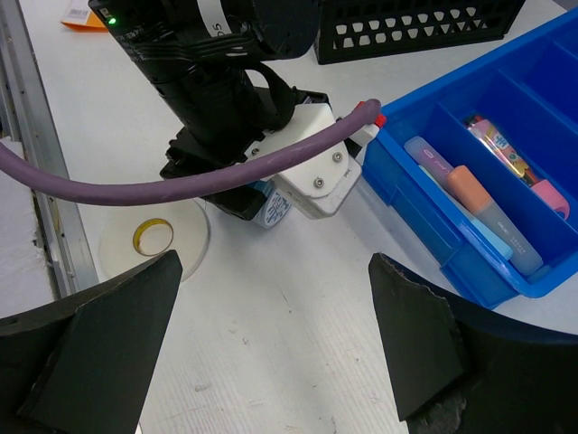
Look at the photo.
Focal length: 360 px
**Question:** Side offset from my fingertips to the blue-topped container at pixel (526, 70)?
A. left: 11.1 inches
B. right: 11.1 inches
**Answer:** B

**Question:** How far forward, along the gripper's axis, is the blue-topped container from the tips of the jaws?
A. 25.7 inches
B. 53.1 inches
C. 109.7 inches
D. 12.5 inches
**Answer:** D

